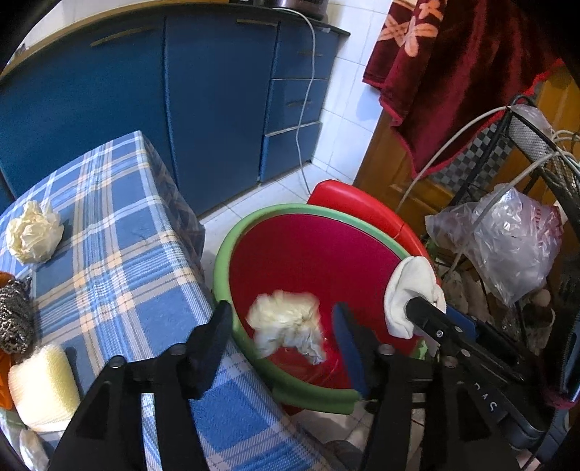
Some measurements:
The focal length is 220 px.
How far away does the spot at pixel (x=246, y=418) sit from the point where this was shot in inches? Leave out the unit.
3.7
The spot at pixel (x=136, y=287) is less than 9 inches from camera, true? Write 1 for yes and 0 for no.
1
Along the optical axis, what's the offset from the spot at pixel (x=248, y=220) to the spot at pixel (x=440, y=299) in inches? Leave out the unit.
-4.0
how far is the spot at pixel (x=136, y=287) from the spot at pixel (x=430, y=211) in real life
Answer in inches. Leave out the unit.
39.3
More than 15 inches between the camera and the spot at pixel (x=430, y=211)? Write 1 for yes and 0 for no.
1
